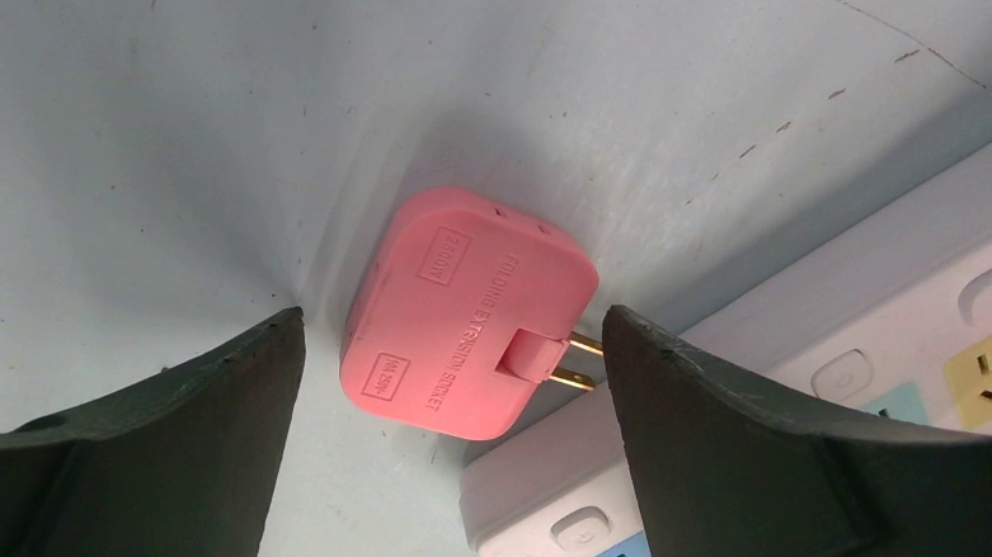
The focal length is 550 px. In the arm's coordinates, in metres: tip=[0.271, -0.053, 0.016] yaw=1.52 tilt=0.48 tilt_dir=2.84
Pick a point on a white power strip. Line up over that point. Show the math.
White power strip: pixel (863, 327)
Going straight down, the gripper lands at: (451, 322)
Offset right in the image ≈ 0.105 m
Offset up in the image ≈ 0.002 m
Image right, in the arm's axes = (cos(yaw), sin(yaw)) = (cos(1.52), sin(1.52)) = (0.051, 0.999)
Image up, in the arm's axes = (-sin(yaw), cos(yaw)) = (-0.999, 0.051)
Move = offset right · image right + offset up · image up = 0.105 · (0.051, 0.999) + 0.002 · (-0.999, 0.051) = (0.003, 0.105) m
Target = tip + move = (0.271, -0.053) + (0.003, 0.105) = (0.274, 0.052) m
Distance to move = √(0.003² + 0.105²) = 0.105 m
Lined up before moving (within 0.02 m)? 0.105 ≥ 0.02, so no
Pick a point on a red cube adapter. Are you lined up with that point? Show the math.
Red cube adapter: pixel (482, 281)
Going straight down, the gripper lands at: (451, 322)
Offset right in the image ≈ 0.007 m
Offset up in the image ≈ 0.016 m
Image right, in the arm's axes = (cos(yaw), sin(yaw)) = (cos(1.52), sin(1.52)) = (0.051, 0.999)
Image up, in the arm's axes = (-sin(yaw), cos(yaw)) = (-0.999, 0.051)
Move = offset right · image right + offset up · image up = 0.007 · (0.051, 0.999) + 0.016 · (-0.999, 0.051) = (-0.016, 0.008) m
Target = tip + move = (0.271, -0.053) + (-0.016, 0.008) = (0.255, -0.045) m
Distance to move = √((-0.016)² + 0.008²) = 0.018 m
Lined up (within 0.02 m)? 0.018 < 0.02, so yes
